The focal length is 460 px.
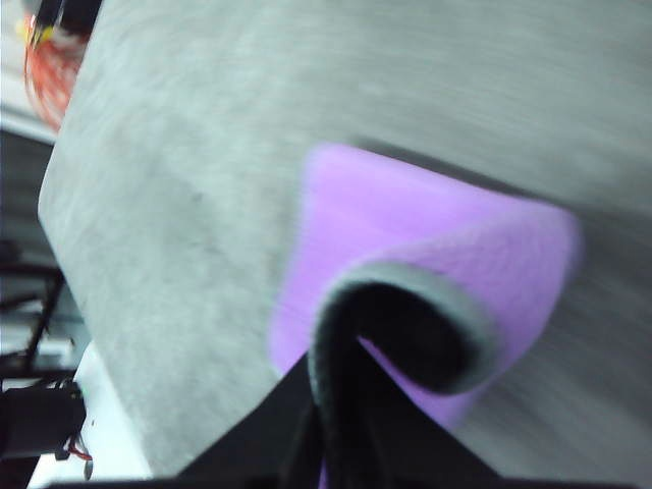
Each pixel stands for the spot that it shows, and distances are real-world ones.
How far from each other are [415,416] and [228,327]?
0.23 metres

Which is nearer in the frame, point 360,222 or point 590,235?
point 590,235

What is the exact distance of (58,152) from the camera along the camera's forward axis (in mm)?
663

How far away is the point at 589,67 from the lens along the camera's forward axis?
0.569 ft

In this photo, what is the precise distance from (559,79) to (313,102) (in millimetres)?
147

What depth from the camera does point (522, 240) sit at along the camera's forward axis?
159 millimetres

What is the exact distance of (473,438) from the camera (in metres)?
0.18

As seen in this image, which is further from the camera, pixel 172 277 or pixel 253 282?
pixel 172 277

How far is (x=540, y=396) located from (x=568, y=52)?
0.13 metres

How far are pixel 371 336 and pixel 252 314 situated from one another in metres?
0.17

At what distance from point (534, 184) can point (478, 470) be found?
137 millimetres

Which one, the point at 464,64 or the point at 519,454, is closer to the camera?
the point at 519,454

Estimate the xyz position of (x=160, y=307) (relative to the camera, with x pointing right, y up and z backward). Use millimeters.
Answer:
(-139, -51, -369)

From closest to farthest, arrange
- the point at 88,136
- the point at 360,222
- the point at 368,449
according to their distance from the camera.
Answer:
the point at 368,449 < the point at 360,222 < the point at 88,136

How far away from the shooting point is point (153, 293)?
0.38m

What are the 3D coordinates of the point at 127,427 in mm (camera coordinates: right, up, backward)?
(-164, -146, -367)

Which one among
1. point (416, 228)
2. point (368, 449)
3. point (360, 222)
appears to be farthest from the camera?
point (360, 222)

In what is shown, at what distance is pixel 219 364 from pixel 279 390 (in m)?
0.22

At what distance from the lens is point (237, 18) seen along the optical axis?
37.0 centimetres

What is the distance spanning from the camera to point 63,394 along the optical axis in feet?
1.40

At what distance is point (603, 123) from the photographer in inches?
6.55

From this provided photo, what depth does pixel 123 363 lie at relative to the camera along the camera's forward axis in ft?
1.29

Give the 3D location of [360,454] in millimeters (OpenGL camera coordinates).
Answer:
(5, -40, -88)
